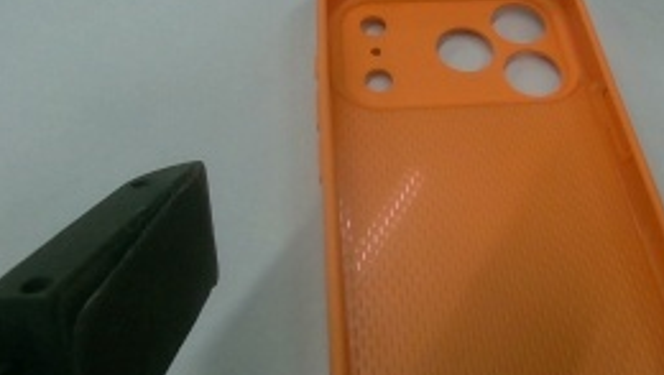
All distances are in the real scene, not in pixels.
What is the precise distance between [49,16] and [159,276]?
0.122 m

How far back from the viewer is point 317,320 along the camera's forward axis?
0.115 meters

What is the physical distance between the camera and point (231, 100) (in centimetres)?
14.7

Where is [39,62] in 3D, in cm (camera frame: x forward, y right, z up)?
(15.6, -7.7, 3.4)

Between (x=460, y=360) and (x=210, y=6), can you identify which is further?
(x=210, y=6)

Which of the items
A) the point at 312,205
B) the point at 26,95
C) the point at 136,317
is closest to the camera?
the point at 136,317

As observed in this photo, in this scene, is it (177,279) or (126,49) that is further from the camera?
(126,49)

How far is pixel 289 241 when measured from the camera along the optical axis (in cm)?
12.5

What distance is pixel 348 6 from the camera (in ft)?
0.517

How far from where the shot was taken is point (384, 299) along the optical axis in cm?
11.6

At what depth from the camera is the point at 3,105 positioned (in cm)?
14.9

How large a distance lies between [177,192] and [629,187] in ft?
0.339

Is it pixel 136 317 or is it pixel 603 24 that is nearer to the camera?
pixel 136 317

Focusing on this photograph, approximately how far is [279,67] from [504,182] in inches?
2.67

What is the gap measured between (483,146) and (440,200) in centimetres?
2.0

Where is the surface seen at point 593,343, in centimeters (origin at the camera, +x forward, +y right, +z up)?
(10.9, 5.4, -3.2)

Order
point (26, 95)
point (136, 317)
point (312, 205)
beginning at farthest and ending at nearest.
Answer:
point (26, 95)
point (312, 205)
point (136, 317)

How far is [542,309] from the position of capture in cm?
11.3

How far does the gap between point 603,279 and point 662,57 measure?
78 mm

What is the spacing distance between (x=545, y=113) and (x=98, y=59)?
12.0cm

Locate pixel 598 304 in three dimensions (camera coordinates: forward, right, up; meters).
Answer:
(0.113, 0.057, -0.025)

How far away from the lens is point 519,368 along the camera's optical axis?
0.353 feet

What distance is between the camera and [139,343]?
0.072 metres
